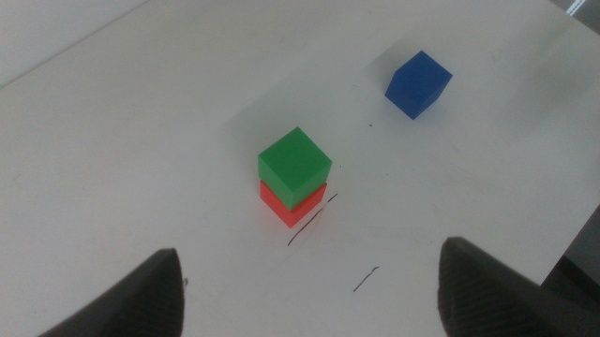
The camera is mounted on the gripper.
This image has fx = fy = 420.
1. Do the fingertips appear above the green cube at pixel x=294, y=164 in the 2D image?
No
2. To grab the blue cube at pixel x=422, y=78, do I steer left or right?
Right
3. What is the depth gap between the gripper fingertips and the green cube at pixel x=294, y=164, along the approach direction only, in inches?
Around 10.0 in
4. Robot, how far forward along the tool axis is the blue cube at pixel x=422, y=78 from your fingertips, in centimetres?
Around 42.3 cm
